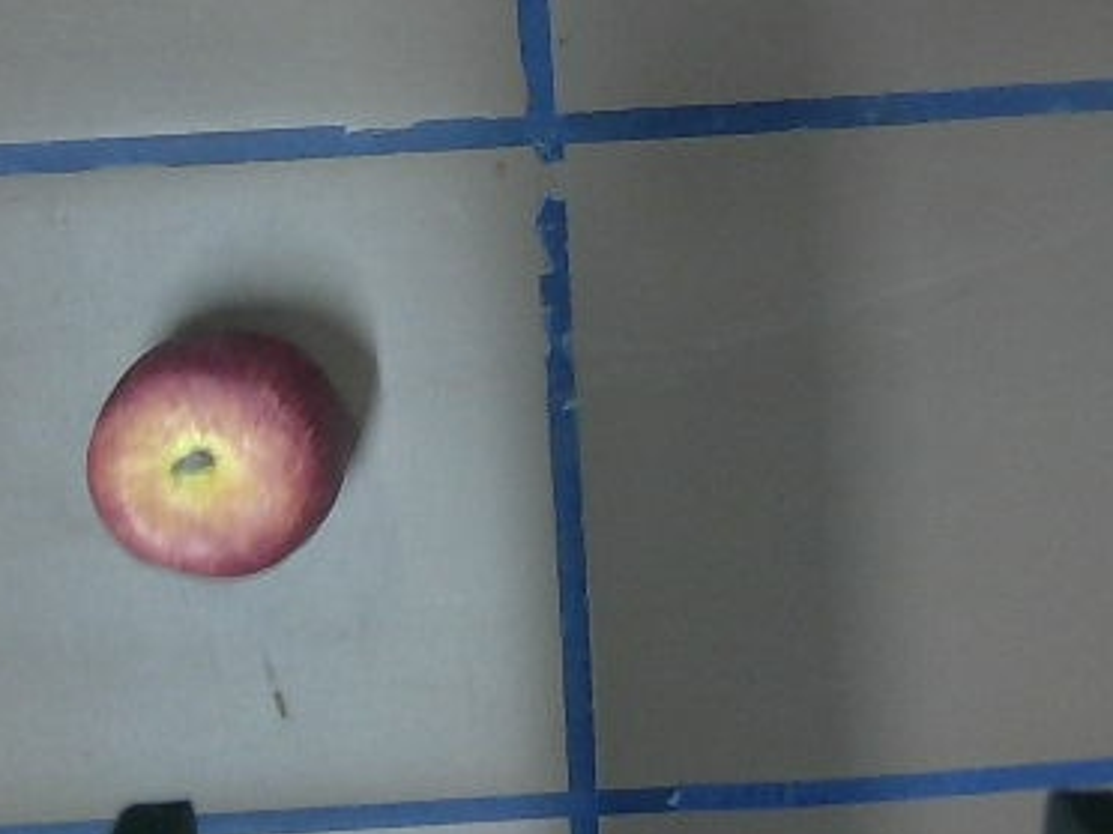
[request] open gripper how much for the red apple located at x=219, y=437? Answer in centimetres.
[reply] Approximately 7.2 centimetres
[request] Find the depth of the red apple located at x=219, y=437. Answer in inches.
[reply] Approximately 15.7 inches
